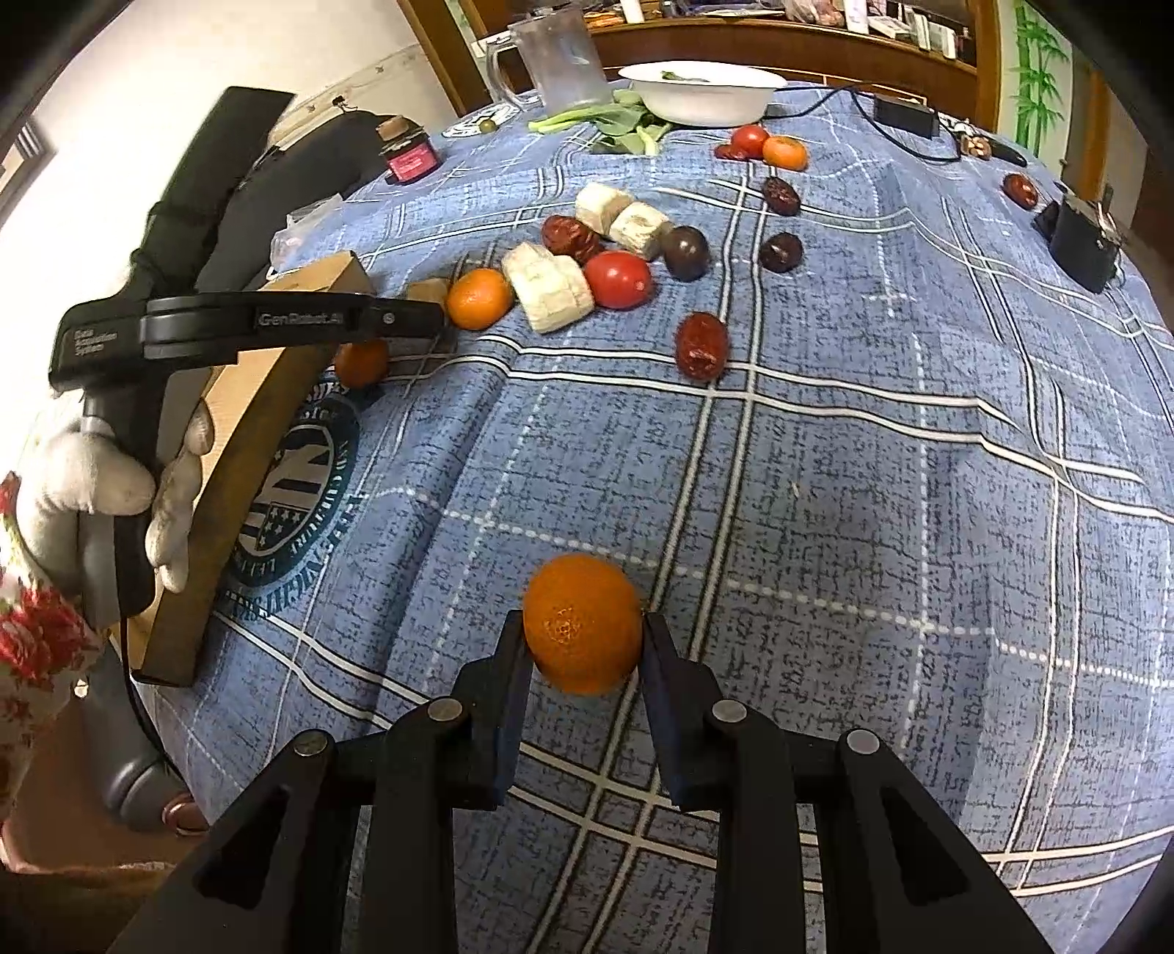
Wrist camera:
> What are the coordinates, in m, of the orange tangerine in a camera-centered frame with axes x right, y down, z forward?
[0.001, 0.029, 0.098]
